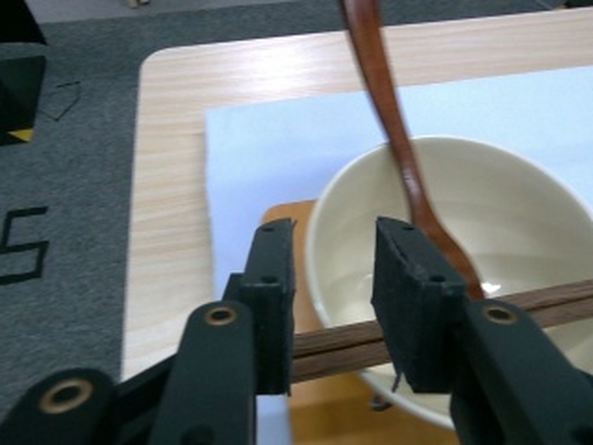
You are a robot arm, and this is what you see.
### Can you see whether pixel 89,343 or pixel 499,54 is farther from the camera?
pixel 89,343

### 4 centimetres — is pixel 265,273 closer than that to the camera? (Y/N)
N

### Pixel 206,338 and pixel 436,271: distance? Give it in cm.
4.5

